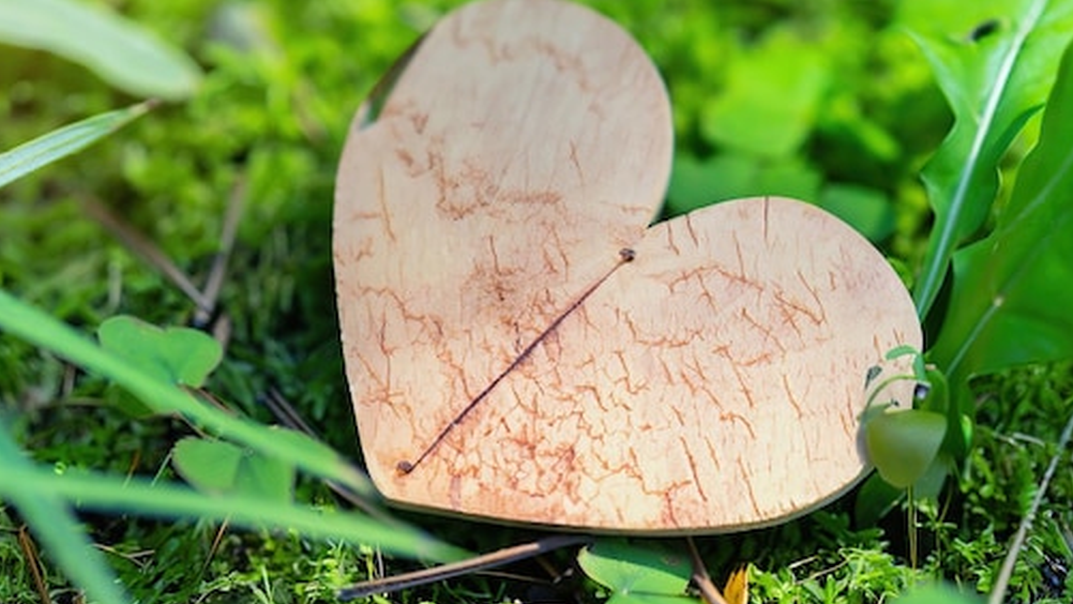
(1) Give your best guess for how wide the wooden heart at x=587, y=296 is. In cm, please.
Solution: Around 6.5 centimeters, I'd say.
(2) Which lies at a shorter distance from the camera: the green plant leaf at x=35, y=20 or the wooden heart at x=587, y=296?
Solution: The nearer one is the wooden heart.
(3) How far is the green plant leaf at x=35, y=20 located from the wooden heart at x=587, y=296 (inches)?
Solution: approx 3.3 inches
